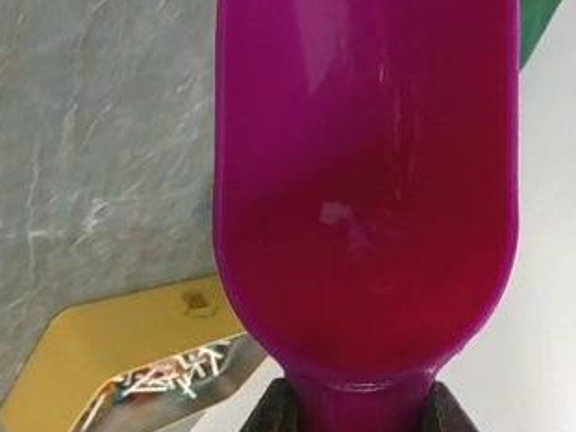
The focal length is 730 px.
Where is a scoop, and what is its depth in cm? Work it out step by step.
Location: (365, 43)
Edge pixels: (227, 287), (501, 290)
Apparent span = √((501 − 227)² + (290 − 287)²) = 274 px
True span ≈ 4.3 cm
Distance from the camera = focal length × true span ÷ apparent span = 730 × 4.3 ÷ 274 = 11.5 cm
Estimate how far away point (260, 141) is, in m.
0.111
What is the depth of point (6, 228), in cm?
31.7
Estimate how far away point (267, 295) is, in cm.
11.3
